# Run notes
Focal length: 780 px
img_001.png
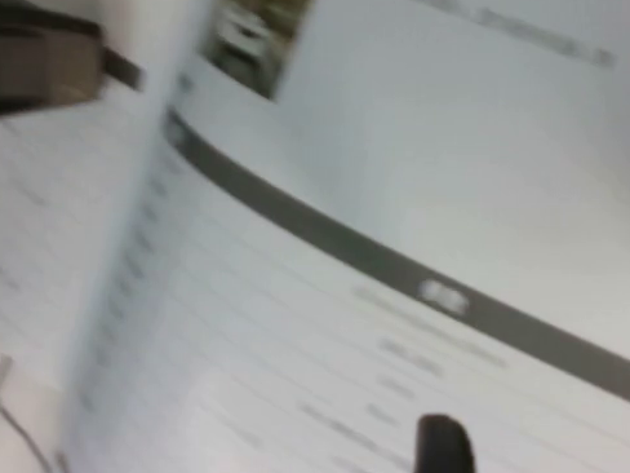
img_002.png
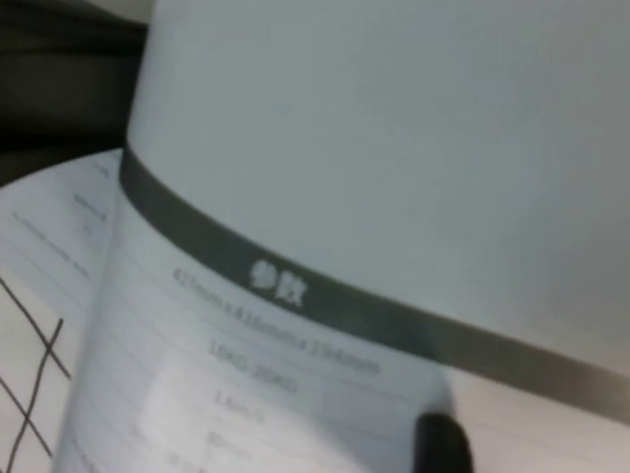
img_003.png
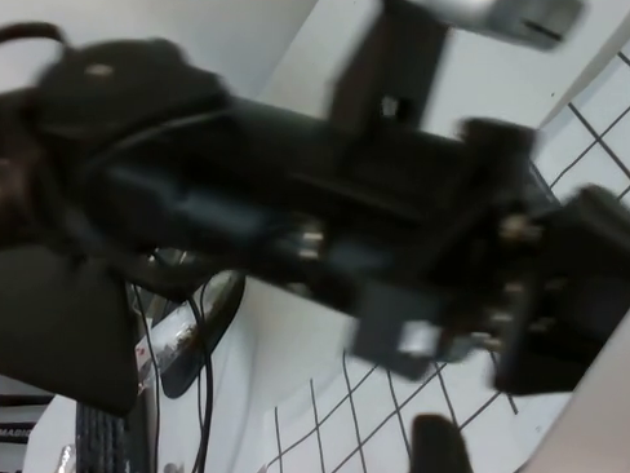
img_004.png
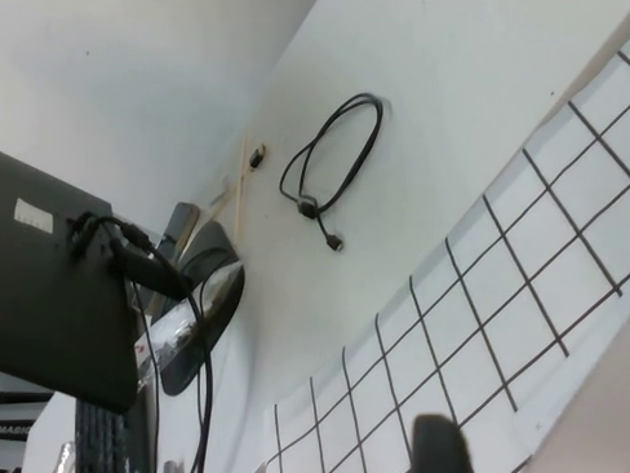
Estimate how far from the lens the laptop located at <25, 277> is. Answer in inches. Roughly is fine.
28

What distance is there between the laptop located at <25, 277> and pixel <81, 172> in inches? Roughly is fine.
27

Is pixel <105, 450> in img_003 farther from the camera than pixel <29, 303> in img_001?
Yes

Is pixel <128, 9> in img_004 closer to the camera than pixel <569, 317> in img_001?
No

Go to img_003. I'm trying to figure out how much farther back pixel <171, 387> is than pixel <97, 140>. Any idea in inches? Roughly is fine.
24

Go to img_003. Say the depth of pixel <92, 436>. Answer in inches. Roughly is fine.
40

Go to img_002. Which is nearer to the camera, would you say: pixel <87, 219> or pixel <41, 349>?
pixel <87, 219>

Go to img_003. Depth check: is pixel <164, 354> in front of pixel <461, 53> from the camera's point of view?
No

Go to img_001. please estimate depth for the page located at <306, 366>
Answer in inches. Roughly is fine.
7

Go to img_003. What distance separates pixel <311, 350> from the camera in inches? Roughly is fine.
25

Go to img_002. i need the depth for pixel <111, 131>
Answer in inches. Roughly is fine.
9

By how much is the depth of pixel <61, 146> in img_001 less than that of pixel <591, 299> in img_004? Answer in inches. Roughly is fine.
5

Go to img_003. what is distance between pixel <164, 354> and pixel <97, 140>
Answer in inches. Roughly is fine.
26

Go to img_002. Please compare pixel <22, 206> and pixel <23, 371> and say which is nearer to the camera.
pixel <22, 206>

